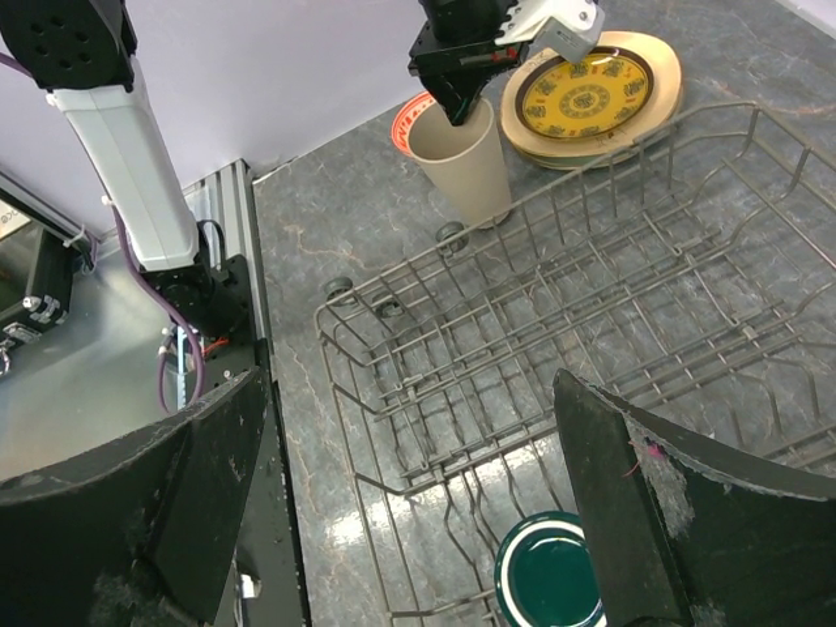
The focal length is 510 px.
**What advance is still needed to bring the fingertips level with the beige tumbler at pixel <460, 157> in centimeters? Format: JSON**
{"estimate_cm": 33.8}

